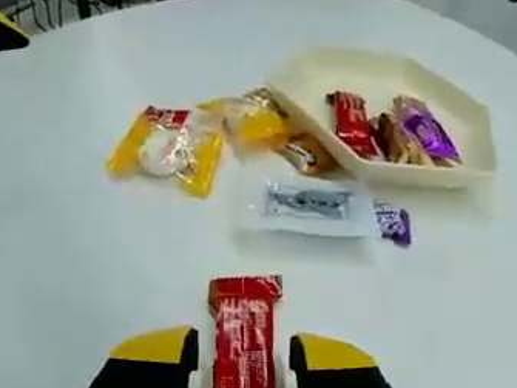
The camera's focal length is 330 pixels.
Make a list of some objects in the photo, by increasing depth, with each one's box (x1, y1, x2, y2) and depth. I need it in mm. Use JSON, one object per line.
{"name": "purple candy wrapper", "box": [373, 203, 412, 246], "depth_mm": 188}
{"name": "clear white plastic packet", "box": [239, 178, 378, 238], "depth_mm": 189}
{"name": "brown snack packet", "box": [373, 113, 434, 167], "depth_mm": 219}
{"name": "yellow snack packet", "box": [106, 107, 224, 198], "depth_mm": 221}
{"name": "brown snack packet", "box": [278, 133, 338, 176], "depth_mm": 228}
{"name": "yellow snack packet", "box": [201, 88, 289, 153], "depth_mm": 238}
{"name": "red snack packet", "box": [327, 91, 380, 159], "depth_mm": 239}
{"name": "purple candy wrapper", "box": [395, 96, 460, 162], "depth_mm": 256}
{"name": "cream octagonal tray", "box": [267, 48, 497, 189], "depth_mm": 295}

